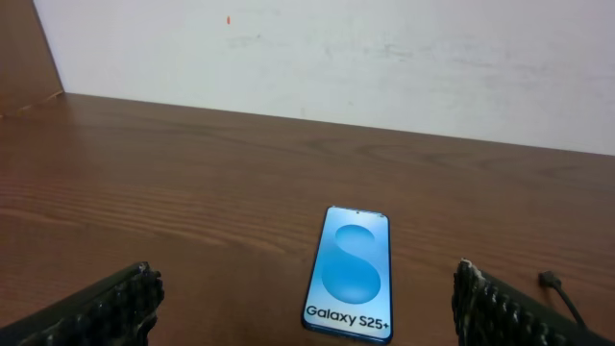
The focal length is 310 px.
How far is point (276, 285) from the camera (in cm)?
28.7
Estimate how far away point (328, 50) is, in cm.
54.4
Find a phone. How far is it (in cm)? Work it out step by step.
Position in the image: (347, 307)
Edge pixels: (313, 267), (390, 279)
Span in the image = sqrt((390 - 313)**2 + (279 - 267)**2) = 78 px
Physical span ~ 7.3 cm
Depth = focal length * physical span / span in the image = 310 * 7.3 / 78 = 29.0 cm
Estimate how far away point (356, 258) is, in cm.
31.3
